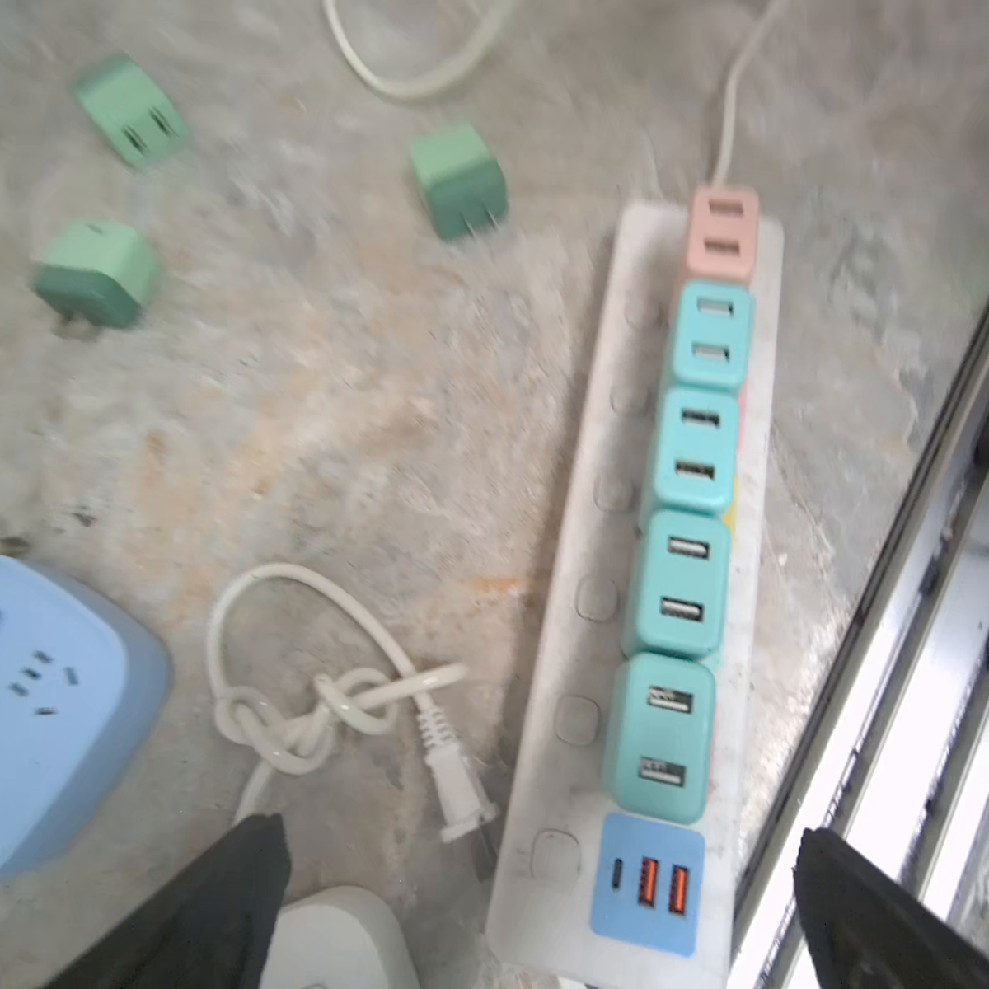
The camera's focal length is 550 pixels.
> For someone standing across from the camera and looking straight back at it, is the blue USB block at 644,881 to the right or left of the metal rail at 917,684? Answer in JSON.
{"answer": "right"}
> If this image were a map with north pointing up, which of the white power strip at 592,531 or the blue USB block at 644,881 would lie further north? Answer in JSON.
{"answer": "the white power strip"}
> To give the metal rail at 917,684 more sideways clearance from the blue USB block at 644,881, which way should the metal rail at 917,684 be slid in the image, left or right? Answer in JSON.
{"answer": "right"}
